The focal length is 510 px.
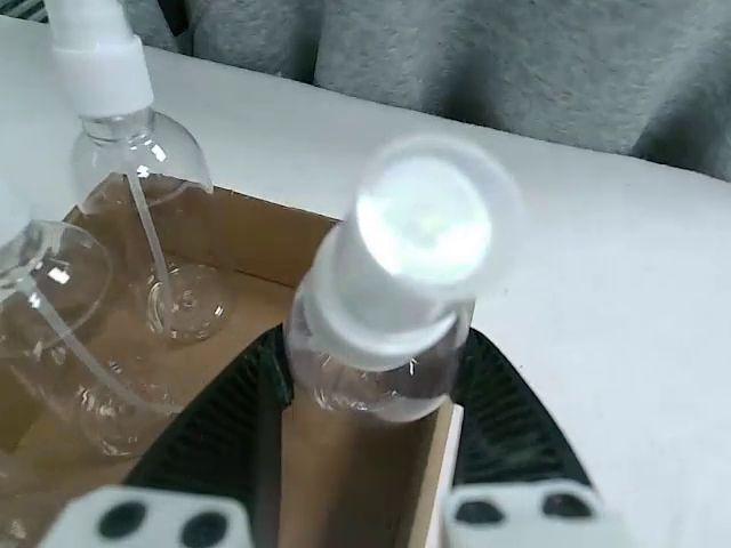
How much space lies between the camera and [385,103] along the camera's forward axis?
1.236 ft

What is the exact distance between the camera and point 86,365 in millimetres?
232

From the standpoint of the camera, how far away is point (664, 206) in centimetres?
34.2

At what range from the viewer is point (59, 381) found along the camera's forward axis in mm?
225

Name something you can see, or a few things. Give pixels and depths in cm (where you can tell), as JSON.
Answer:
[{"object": "box wall", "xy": [246, 224], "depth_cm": 24.9}, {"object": "clear bottle", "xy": [388, 299]}]

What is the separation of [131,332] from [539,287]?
0.214 metres

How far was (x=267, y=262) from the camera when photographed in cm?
26.5

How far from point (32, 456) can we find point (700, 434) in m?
0.300

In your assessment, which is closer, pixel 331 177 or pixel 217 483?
pixel 217 483

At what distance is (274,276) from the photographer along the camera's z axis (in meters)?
0.270

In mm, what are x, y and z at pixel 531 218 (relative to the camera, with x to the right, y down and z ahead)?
(98, -35, 324)

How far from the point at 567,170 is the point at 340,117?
161 millimetres

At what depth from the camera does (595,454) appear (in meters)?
0.237

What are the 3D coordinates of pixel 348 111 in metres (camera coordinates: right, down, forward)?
(-0.019, -0.116, 0.368)

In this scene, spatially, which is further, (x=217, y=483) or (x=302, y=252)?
(x=302, y=252)

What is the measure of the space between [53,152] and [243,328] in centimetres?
18.1

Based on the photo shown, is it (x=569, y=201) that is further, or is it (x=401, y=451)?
(x=569, y=201)

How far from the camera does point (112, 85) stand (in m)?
0.158
